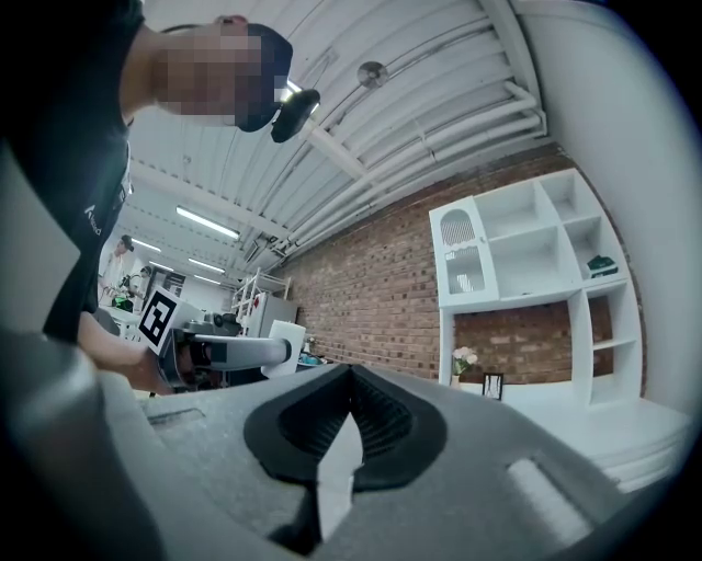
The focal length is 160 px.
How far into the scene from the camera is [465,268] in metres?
0.814

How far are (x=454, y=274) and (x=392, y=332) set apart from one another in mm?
772

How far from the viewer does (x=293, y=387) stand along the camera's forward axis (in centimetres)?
7.4

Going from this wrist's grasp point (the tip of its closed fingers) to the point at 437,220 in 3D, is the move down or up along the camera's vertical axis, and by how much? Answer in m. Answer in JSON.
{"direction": "up", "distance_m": 0.441}

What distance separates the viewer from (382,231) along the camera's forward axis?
1.881 meters

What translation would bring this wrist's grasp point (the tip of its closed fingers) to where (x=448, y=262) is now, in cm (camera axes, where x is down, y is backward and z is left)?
(-14.2, -79.3, -58.1)

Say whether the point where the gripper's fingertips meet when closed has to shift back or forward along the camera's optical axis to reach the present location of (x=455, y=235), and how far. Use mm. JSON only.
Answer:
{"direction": "forward", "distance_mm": 806}

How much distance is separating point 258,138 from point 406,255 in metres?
2.243

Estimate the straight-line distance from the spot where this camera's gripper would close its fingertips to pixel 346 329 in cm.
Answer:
177.0

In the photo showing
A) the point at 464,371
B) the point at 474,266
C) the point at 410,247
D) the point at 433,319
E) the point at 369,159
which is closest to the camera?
the point at 474,266

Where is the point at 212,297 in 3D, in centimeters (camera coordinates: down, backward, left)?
(64.1, -433.7, 443.5)

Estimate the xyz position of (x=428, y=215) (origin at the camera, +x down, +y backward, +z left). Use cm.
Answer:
(-61.5, -149.2, -75.9)

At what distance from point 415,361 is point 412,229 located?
1218 millimetres

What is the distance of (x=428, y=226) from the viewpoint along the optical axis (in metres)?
1.456

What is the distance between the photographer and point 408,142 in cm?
147.5

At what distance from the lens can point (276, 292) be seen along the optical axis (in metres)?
3.540

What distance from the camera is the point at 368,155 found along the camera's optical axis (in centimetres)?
171.7

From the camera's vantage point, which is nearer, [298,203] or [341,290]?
[341,290]

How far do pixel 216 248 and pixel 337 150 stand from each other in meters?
4.688

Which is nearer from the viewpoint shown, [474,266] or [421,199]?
[474,266]

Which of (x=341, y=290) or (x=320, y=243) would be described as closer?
(x=341, y=290)

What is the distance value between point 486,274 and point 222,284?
6254 millimetres

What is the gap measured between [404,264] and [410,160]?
1.080 m

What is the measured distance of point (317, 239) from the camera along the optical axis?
2.898 meters

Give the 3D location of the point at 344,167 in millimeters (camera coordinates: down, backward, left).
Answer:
(-1246, -1660, 74)

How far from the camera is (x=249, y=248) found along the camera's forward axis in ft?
12.018

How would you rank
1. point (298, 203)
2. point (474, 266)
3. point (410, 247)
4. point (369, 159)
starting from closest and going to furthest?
point (474, 266) → point (410, 247) → point (369, 159) → point (298, 203)
